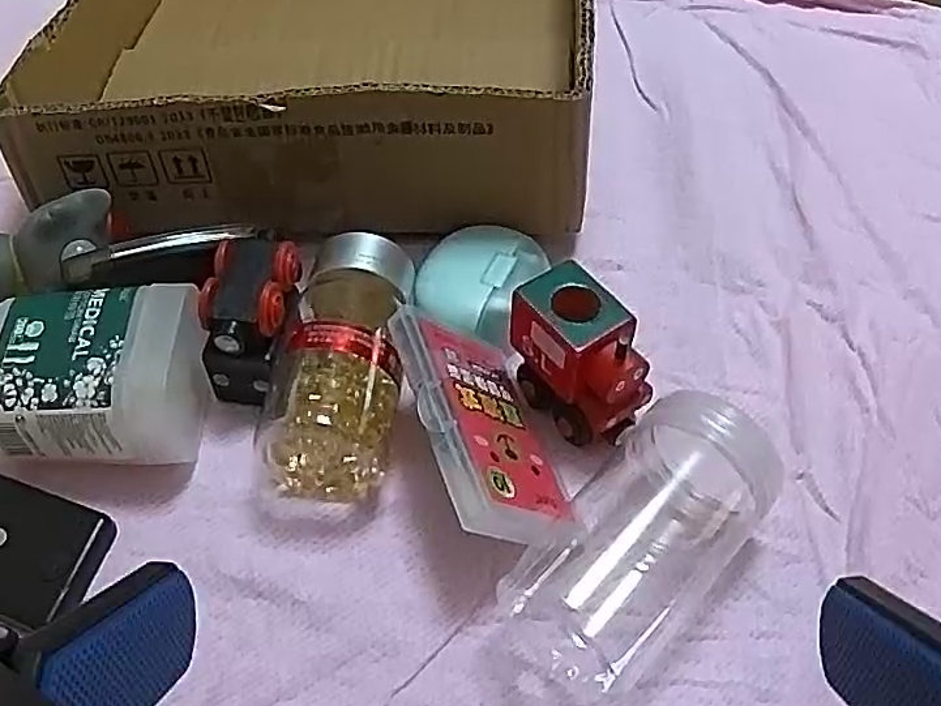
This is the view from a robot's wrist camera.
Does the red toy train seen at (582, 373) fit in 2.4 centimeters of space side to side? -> No
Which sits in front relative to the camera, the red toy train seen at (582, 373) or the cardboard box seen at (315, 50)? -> The red toy train is closest.
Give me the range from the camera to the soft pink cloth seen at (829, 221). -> It's about 42.0 centimeters away.
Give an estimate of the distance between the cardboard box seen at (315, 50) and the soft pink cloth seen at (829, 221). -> I'd say 27.2 centimeters.
